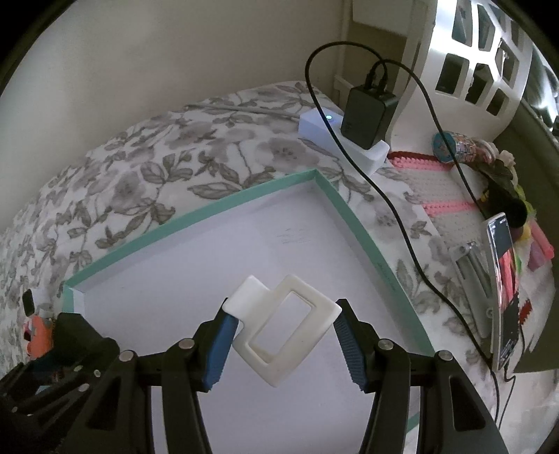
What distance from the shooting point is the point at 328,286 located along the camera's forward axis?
0.166 m

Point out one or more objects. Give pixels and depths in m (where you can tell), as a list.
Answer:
- white rectangular clip (290, 325)
- phone (505, 290)
- black adapter (367, 119): 0.173 m

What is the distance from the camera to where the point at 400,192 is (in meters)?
0.216

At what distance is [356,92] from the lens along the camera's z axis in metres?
0.157

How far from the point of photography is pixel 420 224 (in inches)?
7.76

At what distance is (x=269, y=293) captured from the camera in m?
0.106

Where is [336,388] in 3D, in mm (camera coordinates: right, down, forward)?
(39, 105, 130)

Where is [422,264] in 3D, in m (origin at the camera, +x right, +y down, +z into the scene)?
(0.134, 0.018, 0.176)

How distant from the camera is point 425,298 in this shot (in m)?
0.161

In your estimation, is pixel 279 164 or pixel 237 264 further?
pixel 279 164

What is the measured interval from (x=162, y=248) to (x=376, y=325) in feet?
0.644

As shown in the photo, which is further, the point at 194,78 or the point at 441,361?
the point at 194,78

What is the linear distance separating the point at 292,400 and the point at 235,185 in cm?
20.4

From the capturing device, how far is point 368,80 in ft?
0.477

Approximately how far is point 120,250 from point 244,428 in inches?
7.07

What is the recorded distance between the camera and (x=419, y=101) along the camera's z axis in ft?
0.610

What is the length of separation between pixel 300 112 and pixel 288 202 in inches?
7.32

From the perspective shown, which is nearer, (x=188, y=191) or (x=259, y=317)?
(x=259, y=317)
